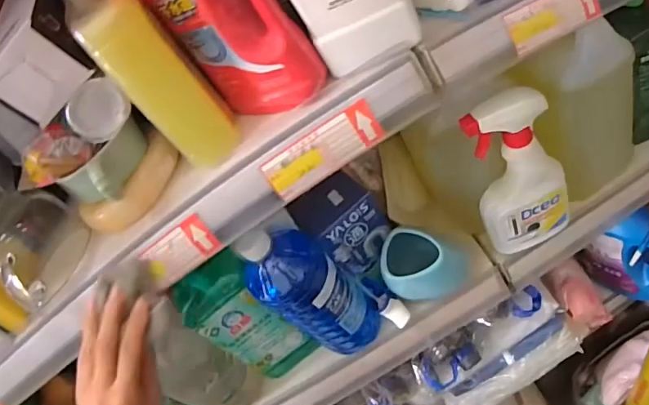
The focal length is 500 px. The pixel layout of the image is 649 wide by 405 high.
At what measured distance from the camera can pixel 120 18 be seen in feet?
1.042

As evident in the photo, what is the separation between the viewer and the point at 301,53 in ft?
1.191

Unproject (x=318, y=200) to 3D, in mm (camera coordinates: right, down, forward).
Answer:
(-7, -3, 600)

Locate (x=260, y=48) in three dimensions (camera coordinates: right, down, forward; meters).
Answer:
(-0.048, -0.113, 0.354)

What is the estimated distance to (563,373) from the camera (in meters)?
1.234

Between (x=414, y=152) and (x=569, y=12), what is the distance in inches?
13.37

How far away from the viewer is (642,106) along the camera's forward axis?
0.561 meters

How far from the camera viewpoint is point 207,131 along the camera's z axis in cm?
38.6

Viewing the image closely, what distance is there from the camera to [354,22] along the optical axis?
1.158 feet

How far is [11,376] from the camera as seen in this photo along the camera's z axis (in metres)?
0.418

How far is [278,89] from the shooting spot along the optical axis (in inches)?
15.06

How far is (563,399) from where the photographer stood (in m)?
1.249

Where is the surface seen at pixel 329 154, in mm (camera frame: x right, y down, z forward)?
(4, -37, 390)
